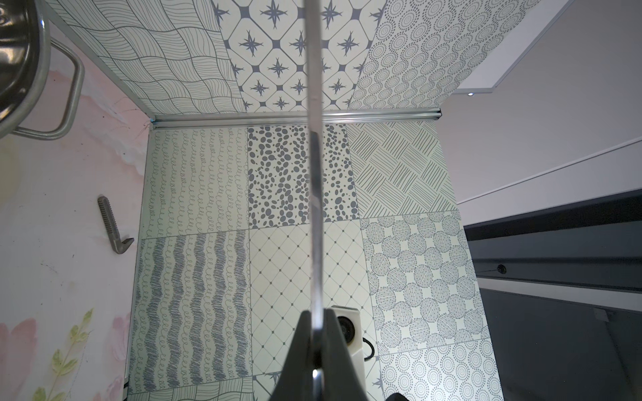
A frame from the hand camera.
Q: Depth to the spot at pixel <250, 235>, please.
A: 0.669 m, roughly.
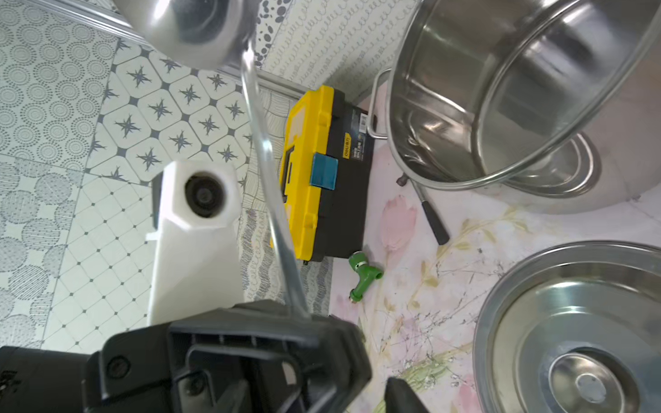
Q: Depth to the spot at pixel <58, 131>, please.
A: 0.603 m, roughly.
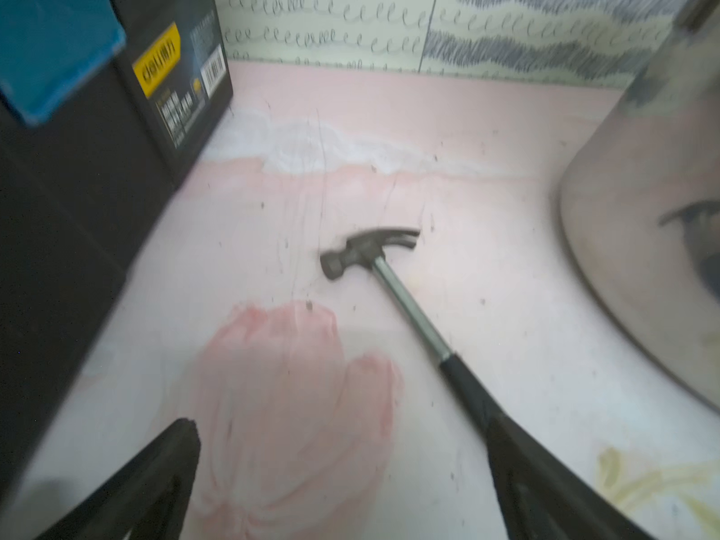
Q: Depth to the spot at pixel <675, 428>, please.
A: 0.168 m, roughly.
